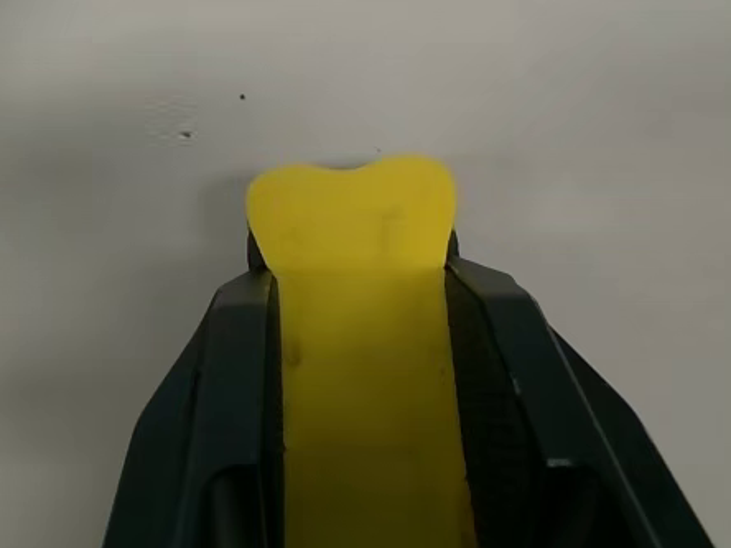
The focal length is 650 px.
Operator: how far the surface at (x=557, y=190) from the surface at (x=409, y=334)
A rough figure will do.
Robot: That's roughly 5 cm.
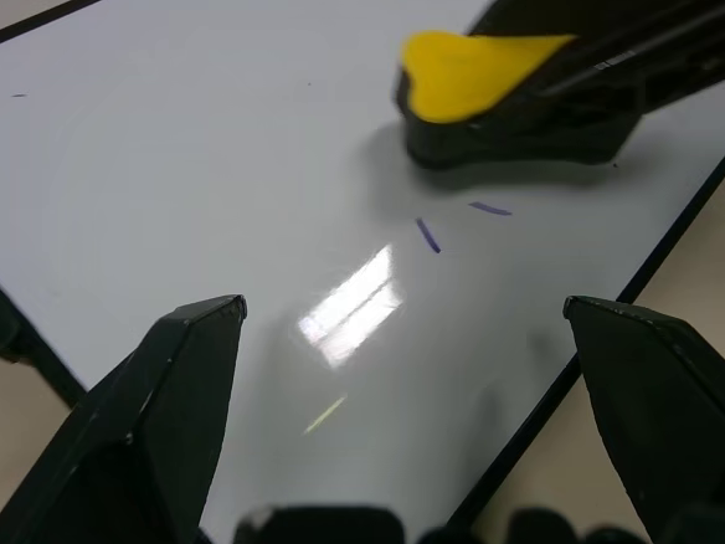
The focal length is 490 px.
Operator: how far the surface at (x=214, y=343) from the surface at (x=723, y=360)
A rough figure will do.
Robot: That's roughly 8 cm.
